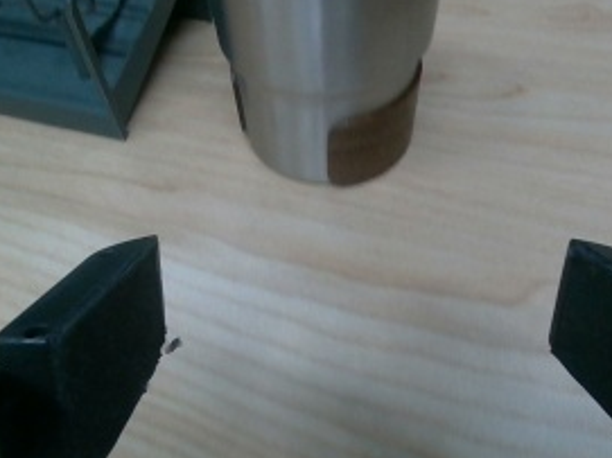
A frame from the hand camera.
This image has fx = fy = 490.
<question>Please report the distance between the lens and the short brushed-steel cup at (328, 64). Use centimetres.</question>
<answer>14.0 cm.</answer>
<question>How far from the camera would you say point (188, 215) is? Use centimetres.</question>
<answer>17.9 cm.</answer>
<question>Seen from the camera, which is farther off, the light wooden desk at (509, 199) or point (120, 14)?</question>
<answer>Point (120, 14).</answer>
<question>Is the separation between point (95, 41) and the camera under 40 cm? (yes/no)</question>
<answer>Yes.</answer>
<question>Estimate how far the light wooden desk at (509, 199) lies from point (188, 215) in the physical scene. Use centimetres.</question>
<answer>11.6 cm.</answer>
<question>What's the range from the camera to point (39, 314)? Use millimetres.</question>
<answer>65 mm.</answer>
